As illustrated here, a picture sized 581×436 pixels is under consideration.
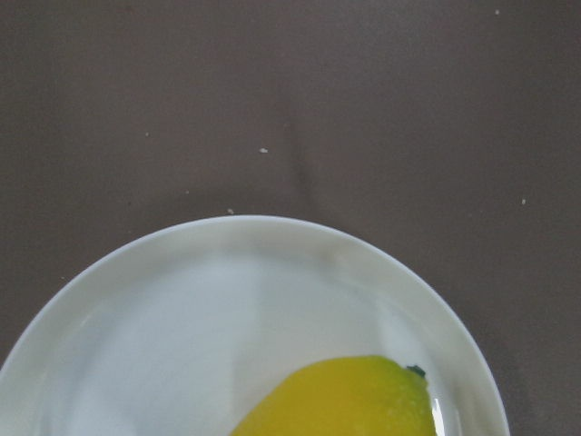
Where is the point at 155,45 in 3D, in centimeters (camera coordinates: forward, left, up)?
(16.7, 5.3, 6.9)

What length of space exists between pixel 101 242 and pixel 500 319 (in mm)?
160

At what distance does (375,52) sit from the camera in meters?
0.170

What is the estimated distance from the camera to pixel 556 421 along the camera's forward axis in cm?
16.6

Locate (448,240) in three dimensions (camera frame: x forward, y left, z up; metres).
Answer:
(0.168, -0.063, -0.008)

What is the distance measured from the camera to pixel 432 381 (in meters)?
0.156

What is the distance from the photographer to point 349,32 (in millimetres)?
170

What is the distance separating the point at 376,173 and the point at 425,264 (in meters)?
0.041

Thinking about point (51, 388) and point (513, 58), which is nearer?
point (51, 388)

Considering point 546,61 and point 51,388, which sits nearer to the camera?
point 51,388

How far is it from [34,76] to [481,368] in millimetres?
200

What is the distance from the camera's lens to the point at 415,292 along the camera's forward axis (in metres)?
0.151

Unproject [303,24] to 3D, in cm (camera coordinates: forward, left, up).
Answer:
(16.9, -0.5, 7.8)

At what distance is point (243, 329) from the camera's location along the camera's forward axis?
0.158 m

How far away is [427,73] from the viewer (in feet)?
0.559

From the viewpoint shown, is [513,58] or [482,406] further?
[513,58]

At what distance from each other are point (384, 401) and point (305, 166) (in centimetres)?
9.1

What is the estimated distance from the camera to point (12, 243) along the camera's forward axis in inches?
6.37

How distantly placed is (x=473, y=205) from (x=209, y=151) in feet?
0.352

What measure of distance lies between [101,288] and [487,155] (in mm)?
156

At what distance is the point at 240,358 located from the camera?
0.517ft
